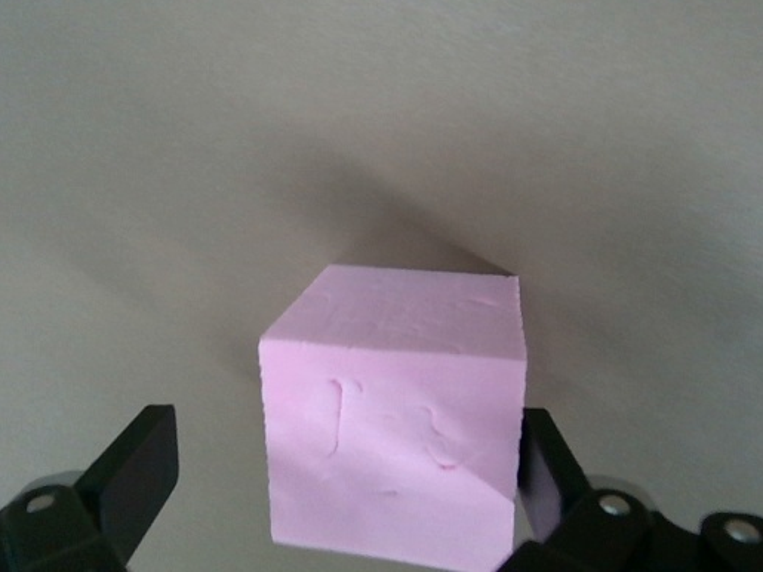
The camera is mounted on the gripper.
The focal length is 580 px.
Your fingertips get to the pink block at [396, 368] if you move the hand 14 mm to the right, 30 mm up and 26 mm back.
